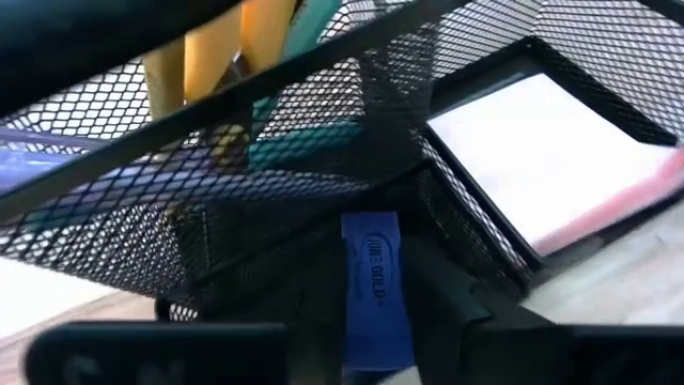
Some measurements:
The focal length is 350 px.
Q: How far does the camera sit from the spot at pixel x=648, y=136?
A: 5.5 in
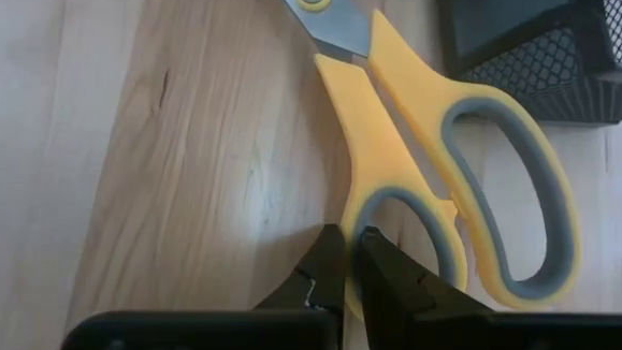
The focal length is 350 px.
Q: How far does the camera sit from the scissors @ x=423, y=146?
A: 4.0 in
